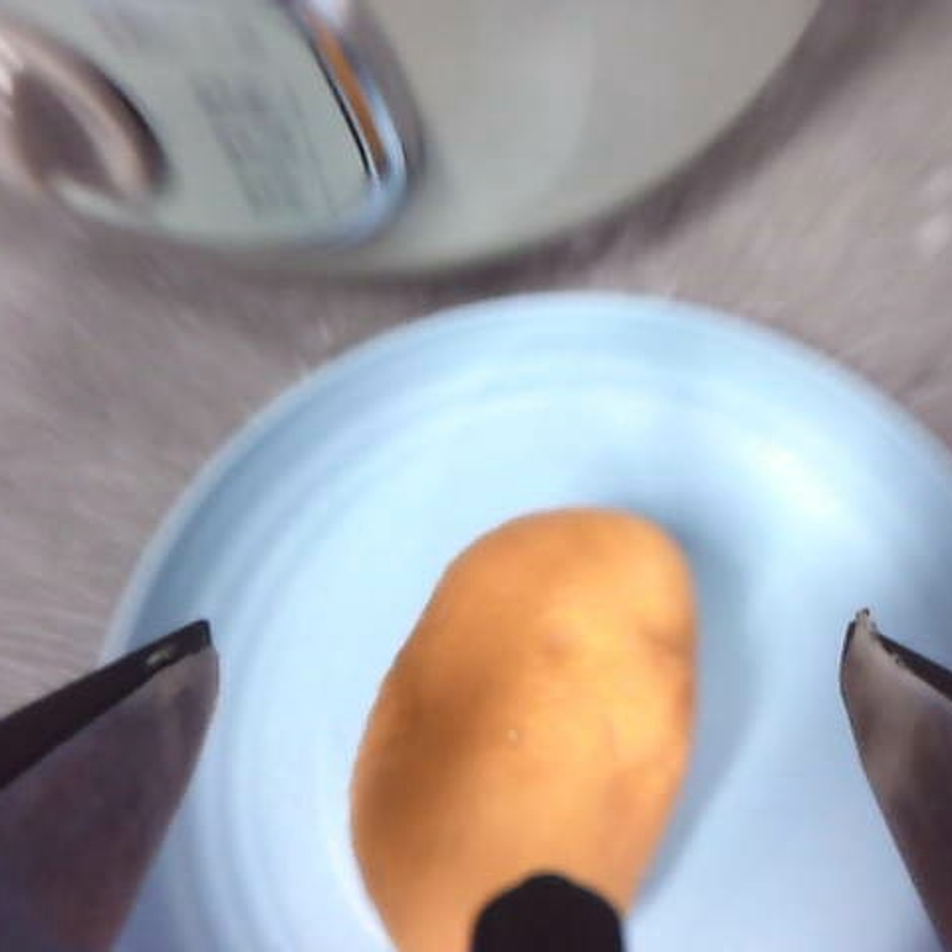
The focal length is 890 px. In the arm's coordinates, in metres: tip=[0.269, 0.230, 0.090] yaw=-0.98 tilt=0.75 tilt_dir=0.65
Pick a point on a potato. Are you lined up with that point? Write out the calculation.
Potato: at (538, 714)
Spot straight below the gripper: (538, 669)
Error right in the picture ≈ 0.000 m
Error up in the picture ≈ -0.009 m
Picture right, in the arm's axes = (cos(yaw), sin(yaw)) = (cos(-0.98), sin(-0.98)) = (0.557, -0.830)
Picture up, in the arm's axes = (-sin(yaw), cos(yaw)) = (0.830, 0.557)
Move = error right · picture right + error up · picture up = 0.000 · (0.557, -0.830) + (-0.009) · (0.830, 0.557) = (-0.007, -0.005) m
Goal = tip + move = (0.269, 0.230) + (-0.007, -0.005) = (0.262, 0.225) m
Length of the move = √((-0.007)² + (-0.005)²) = 0.009 m
Lined up (within 0.02 m)? 0.009 < 0.02, so yes
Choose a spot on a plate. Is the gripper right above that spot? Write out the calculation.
Plate: at (816, 498)
Spot straight below the gripper: (538, 669)
Error right in the picture ≈ 0.063 m
Error up in the picture ≈ 0.048 m
Picture right, in the arm's axes = (cos(yaw), sin(yaw)) = (cos(-0.98), sin(-0.98)) = (0.557, -0.830)
Picture up, in the arm's axes = (-sin(yaw), cos(yaw)) = (0.830, 0.557)
Move = error right · picture right + error up · picture up = 0.063 · (0.557, -0.830) + 0.048 · (0.830, 0.557) = (0.075, -0.026) m
Goal = tip + move = (0.269, 0.230) + (0.075, -0.026) = (0.344, 0.204) m
Length of the move = √(0.075² + (-0.026)²) = 0.079 m
Lined up (within 0.02 m)? 0.079 ≥ 0.02, so no
